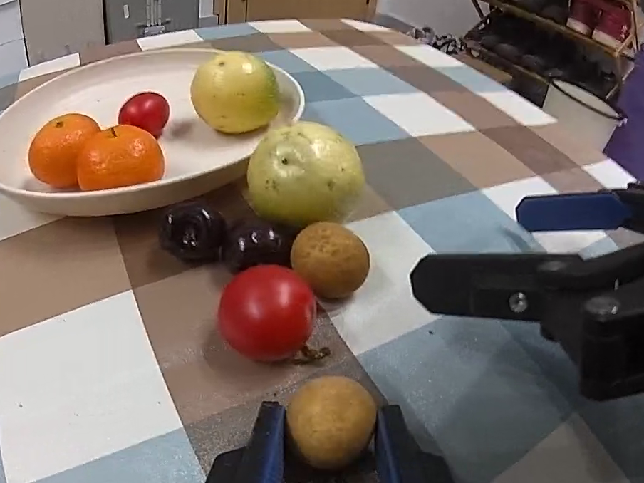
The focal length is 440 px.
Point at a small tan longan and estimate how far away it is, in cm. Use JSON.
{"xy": [332, 422], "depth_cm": 11.2}
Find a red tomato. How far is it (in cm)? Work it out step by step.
Pixel: (268, 312)
Edge pixels: (216, 314), (316, 314)
Apparent span = 316 - 216 = 100 px
True span ≈ 3.2 cm
Distance from the camera = focal length * true span / apparent span = 440 * 3.2 / 100 = 14.1 cm
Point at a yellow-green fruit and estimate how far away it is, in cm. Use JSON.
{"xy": [236, 91], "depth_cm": 21.0}
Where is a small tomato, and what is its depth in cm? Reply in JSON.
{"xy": [144, 112], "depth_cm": 21.3}
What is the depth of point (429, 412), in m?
0.145
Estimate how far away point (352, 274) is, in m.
0.159
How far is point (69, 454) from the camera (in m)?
0.116
